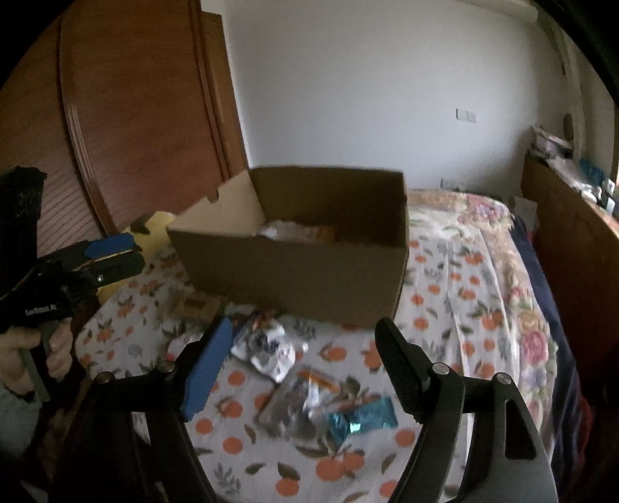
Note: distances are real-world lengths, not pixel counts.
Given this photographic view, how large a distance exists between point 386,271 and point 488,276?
0.820ft

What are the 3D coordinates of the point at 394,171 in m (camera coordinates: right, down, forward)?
(0.155, -0.145, 0.364)

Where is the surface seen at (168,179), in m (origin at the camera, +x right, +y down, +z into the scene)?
(-0.572, -0.326, 0.854)

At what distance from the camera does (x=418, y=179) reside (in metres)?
1.759

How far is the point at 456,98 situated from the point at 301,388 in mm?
2015

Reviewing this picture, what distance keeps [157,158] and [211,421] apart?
95.5 centimetres

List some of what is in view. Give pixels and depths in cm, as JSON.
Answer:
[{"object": "wooden door", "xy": [127, 116], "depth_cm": 58.6}, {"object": "bed", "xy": [456, 310], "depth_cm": 27.5}, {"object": "teal wrapper", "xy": [359, 420], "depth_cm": 17.7}]

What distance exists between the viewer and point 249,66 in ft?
5.213

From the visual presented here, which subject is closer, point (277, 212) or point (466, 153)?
point (277, 212)

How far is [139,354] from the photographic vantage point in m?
0.267

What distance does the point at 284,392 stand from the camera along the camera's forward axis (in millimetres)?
221

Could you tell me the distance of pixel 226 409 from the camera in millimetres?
210

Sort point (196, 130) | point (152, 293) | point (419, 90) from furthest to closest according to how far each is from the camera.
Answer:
point (419, 90)
point (196, 130)
point (152, 293)

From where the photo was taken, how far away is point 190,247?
29.1 centimetres

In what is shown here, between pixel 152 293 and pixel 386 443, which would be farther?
pixel 152 293

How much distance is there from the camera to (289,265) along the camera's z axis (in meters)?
0.249

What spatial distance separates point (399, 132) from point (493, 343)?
1820mm

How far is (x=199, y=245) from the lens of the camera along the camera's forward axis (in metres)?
0.281
